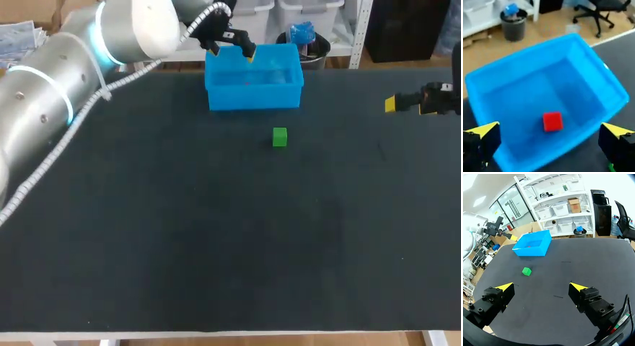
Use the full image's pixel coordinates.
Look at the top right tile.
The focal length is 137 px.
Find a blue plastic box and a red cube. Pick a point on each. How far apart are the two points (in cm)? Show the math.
Blue plastic box: pixel (484, 85), depth ≈ 22.4 cm
Red cube: pixel (553, 121), depth ≈ 21.3 cm
Offset in the image plane ≈ 13.5 cm
Depth offset = 22.4 - 21.3 = 1.1 cm
Straight-line distance = √(offset in the image plane² + depth offset²) = √(13.5² + 1.1²) = 13.5 cm
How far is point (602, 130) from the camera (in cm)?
9.2
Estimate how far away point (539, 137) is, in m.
0.223
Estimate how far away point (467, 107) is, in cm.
22.9
